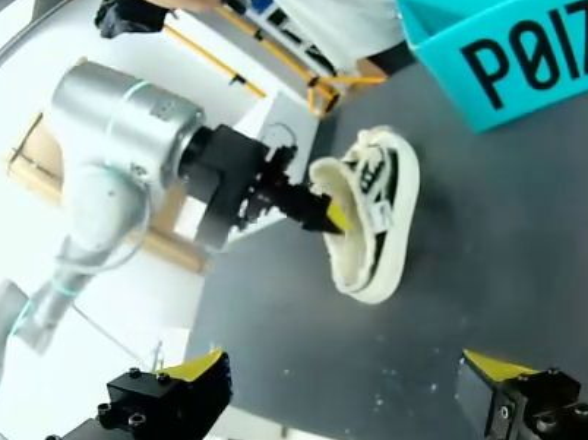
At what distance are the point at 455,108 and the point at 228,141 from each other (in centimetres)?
34.5

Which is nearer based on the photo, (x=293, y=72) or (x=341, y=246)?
(x=341, y=246)

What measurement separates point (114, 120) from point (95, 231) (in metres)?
0.11

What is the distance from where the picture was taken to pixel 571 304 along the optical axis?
0.18 meters

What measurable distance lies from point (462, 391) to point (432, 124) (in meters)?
0.44

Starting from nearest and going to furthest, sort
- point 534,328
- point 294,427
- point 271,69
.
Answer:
point 534,328 → point 294,427 → point 271,69

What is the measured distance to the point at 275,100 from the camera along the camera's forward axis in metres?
0.69

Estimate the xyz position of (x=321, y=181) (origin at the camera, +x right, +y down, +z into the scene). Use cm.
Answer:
(3.3, -4.7, 38.0)

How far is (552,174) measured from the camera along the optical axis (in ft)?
0.80

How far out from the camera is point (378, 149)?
0.40 m

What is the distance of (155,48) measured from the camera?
187.7 cm

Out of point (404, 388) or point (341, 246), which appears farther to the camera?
point (341, 246)

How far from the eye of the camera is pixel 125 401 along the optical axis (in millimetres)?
65

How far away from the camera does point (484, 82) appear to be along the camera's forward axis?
289mm

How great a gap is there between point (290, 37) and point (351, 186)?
237.8cm

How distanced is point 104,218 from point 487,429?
1.080 feet

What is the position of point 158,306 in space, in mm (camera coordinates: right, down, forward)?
(-729, 431, 1481)

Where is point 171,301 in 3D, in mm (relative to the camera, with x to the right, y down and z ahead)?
(-667, 418, 1530)

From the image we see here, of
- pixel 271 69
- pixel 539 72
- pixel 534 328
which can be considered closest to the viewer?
pixel 534 328

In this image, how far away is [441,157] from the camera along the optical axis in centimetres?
39.1

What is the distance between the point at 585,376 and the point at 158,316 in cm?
167.4

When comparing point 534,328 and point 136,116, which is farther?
point 136,116

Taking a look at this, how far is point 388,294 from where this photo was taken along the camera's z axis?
1.133ft
